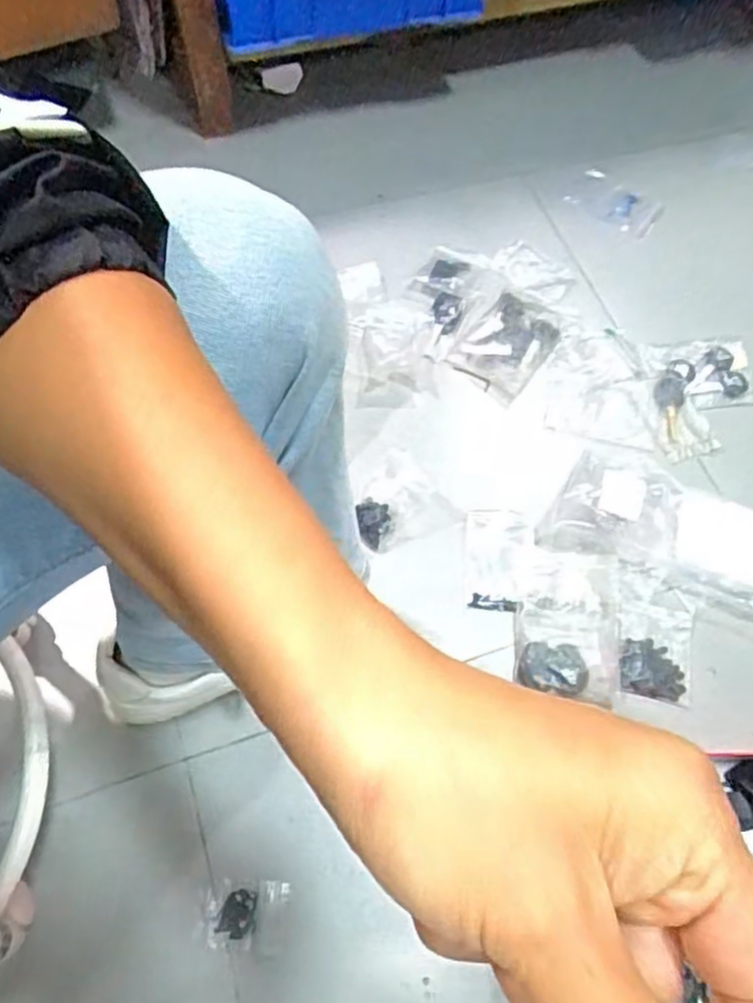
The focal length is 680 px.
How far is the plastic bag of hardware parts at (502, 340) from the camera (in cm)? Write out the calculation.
Endpoints: (546, 311), (484, 390)
Actual span ~ 11.6 cm
Span in the image = sqrt((546 - 484)**2 + (390 - 311)**2) = 100 px
Distance = focal length * actual span / span in the image = 680 * 11.6 / 100 = 78.9 cm
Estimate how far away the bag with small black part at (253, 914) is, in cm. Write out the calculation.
Endpoints: (205, 918), (287, 918)
Actual span ~ 6.4 cm
Span in the image = 287 - 205 = 82 px
Distance = focal length * actual span / span in the image = 680 * 6.4 / 82 = 53.1 cm
